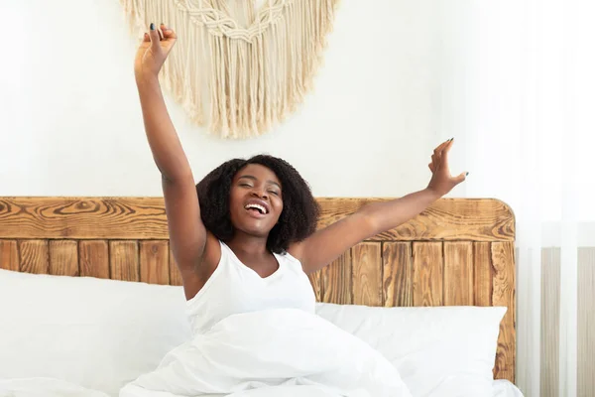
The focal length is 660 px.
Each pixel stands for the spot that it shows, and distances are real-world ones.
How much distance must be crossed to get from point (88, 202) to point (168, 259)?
27cm

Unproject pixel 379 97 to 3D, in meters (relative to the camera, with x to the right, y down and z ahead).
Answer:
(0.24, -0.30, 1.94)

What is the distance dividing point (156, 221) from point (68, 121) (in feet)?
1.44

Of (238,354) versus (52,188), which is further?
(52,188)

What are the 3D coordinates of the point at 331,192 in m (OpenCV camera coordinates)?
(0.10, -0.02, 1.95)

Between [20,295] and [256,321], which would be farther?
[20,295]

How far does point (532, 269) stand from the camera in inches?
69.2

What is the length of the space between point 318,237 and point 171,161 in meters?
0.49

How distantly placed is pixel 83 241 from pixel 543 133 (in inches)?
50.4

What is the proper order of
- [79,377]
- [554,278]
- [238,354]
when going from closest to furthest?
[238,354] → [79,377] → [554,278]

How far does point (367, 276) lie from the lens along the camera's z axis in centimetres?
180

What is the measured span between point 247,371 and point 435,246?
32.4 inches

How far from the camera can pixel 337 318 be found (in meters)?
1.67

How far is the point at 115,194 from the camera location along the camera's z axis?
1.96m

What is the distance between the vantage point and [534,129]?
1.75 metres

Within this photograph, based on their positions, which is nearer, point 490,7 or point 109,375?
point 109,375

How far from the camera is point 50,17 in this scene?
76.9 inches

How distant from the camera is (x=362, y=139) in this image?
194 centimetres

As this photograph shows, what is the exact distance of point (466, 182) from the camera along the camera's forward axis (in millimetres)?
1908

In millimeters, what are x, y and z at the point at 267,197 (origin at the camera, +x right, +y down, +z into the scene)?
(-63, -3, 1370)

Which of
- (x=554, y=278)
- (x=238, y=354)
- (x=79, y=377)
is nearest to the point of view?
(x=238, y=354)

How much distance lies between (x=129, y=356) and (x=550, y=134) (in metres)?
1.20

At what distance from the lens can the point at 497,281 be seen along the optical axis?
70.1 inches
